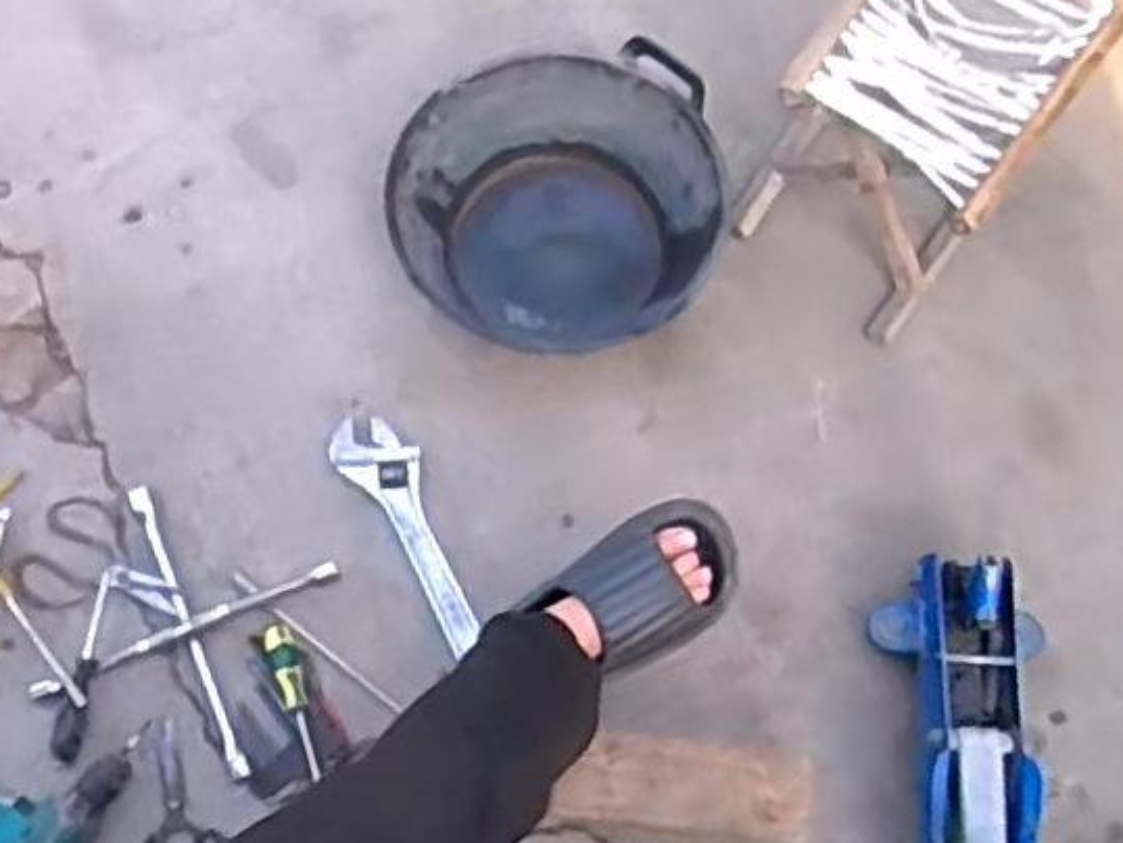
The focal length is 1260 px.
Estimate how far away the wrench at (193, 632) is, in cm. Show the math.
Edges: (159, 507), (61, 746)
Actual size across the view ≈ 27.4 cm
Size in the image = √((159 − 61)² + (746 − 507)²) = 258 px
Depth = focal length × actual size ÷ size in the image = 1260 × 27.4 ÷ 258 = 133.8 cm
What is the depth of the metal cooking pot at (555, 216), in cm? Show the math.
Edges: (384, 195), (726, 195)
Actual size across the view ≈ 39.1 cm
Size in the image = 726 − 384 = 342 px
Depth = focal length × actual size ÷ size in the image = 1260 × 39.1 ÷ 342 = 144.1 cm
